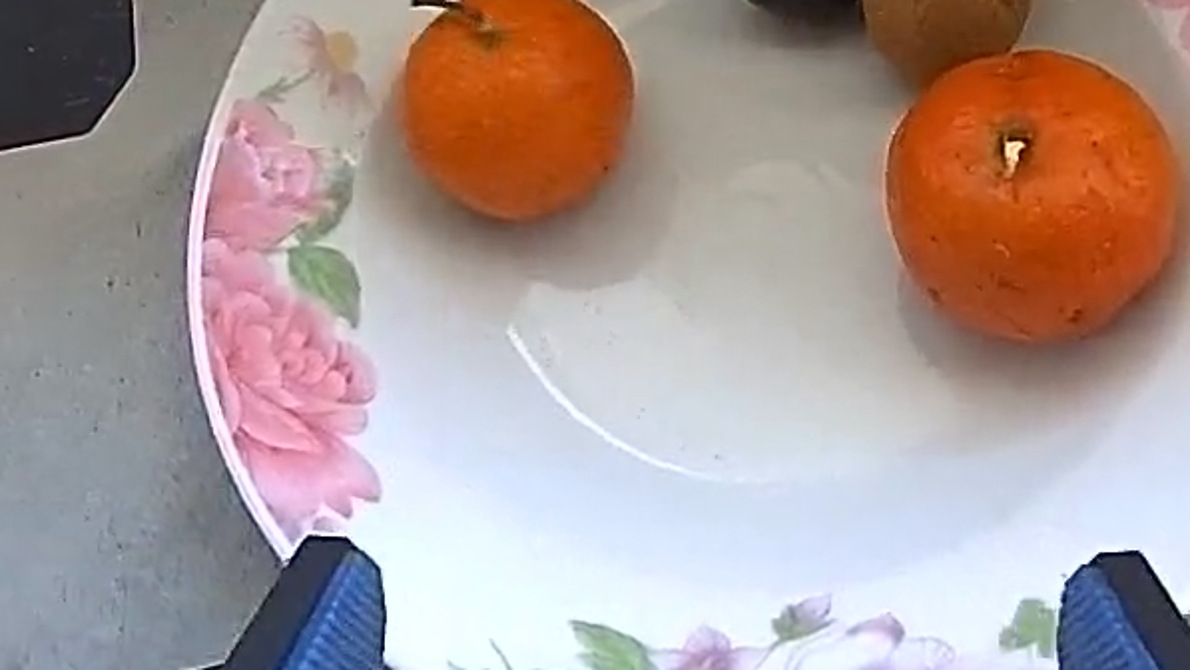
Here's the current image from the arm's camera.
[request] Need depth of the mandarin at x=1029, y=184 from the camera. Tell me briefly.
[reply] The z-distance from the camera to the mandarin at x=1029, y=184 is 15.2 cm.
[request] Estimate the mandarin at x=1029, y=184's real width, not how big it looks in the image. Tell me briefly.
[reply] To fit around the mandarin at x=1029, y=184, the fingers should spread 4.0 cm.
